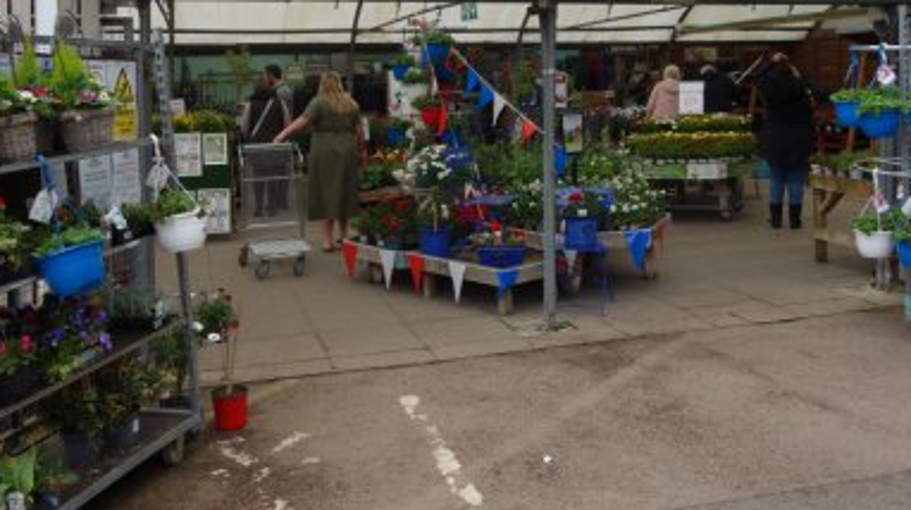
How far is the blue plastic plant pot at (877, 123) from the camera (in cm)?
647.1
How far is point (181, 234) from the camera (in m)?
4.508
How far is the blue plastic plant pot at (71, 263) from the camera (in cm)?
378.1
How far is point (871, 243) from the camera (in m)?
6.516
